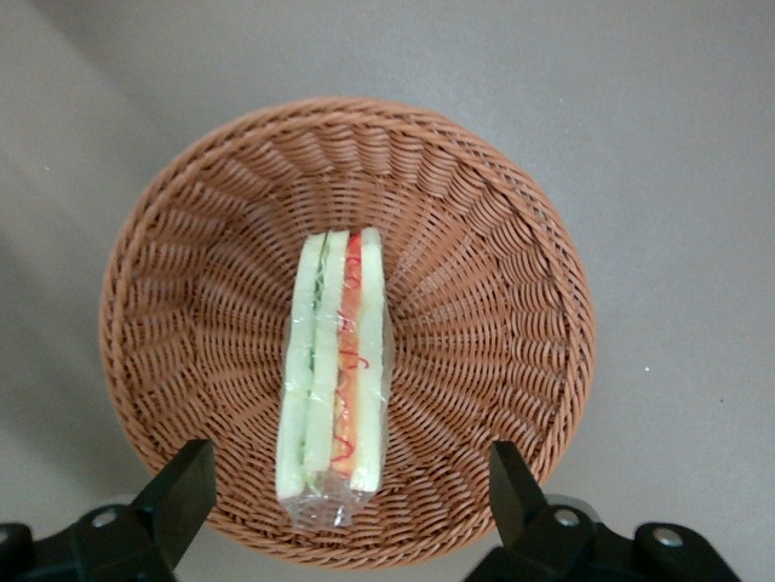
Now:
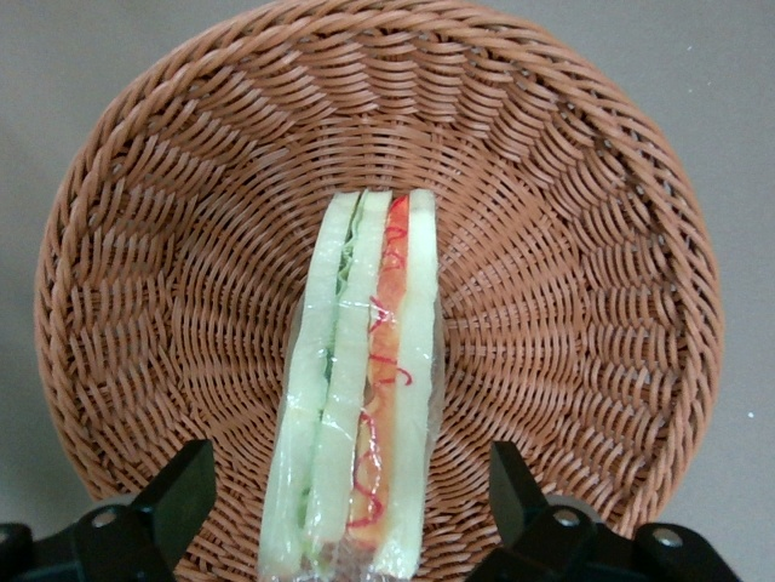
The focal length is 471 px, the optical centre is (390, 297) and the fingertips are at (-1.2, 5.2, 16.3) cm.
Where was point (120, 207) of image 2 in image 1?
[153, 262]
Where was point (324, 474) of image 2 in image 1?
[313, 430]
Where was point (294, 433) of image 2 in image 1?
[292, 407]
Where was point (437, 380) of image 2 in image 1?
[387, 363]
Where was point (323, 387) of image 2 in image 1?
[309, 375]
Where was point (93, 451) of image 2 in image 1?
[150, 441]
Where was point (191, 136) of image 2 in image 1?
[200, 206]
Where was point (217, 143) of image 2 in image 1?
[219, 207]
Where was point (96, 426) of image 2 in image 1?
[150, 423]
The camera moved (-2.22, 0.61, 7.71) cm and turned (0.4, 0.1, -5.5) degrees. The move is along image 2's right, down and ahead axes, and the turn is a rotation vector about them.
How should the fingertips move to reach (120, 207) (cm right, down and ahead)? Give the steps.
Same point in image 1: (153, 262)
Lens distortion: small
With the camera's turn undone = (153, 262) rotated by (-0.4, -0.1, 5.5) degrees = (156, 243)
Disparity in x = 156 - 120 = 36 px
Pixels from centre = 156 - 390 = -234 px
Depth = (focal length * move right - pixels from centre * move ahead) / disparity = (471 * (-2.22) - (-234) * 7.71) / 36 = (-1045.62 - (-1804.14)) / 36 = 758.52 / 36 = 21.1 cm
Right of the camera = (x - centre x) * depth / focal length = (120 - 390) * 21.1 / 471 = -12.1 cm
Down from the camera = (y - centre y) * depth / focal length = (207 - 297) * 21.1 / 471 = -4.0 cm
From the fingertips = (right, down, depth) - fingertips = (-12.1, -4.0, 21.1) - (-1.2, 5.2, 16.3) = (-10.9, -9.2, 4.8) cm
Is that point where the fingertips would close? no
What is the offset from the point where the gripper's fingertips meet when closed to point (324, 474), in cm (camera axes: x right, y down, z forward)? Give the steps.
Same point in image 1: (313, 430)
Lens distortion: small
With the camera's turn undone = (313, 430) rotated by (-0.4, -0.1, 5.5) degrees = (299, 426)
Disparity in y = 426 - 474 = -48 px
Pixels from centre = 426 - 297 = 129 px
Depth = (focal length * move down - pixels from centre * move ahead) / disparity = (471 * 0.61 - 129 * 7.71) / (-48) = (287.31 - 994.59) / (-48) = -707.28 / (-48) = 14.7 cm
Right of the camera = (x - centre x) * depth / focal length = (324 - 390) * 14.7 / 471 = -2.1 cm
Down from the camera = (y - centre y) * depth / focal length = (474 - 297) * 14.7 / 471 = 5.5 cm
From the fingertips = (right, down, depth) - fingertips = (-2.1, 5.5, 14.7) - (-1.2, 5.2, 16.3) = (-0.9, 0.3, -1.6) cm
Is that point where the fingertips would close? yes
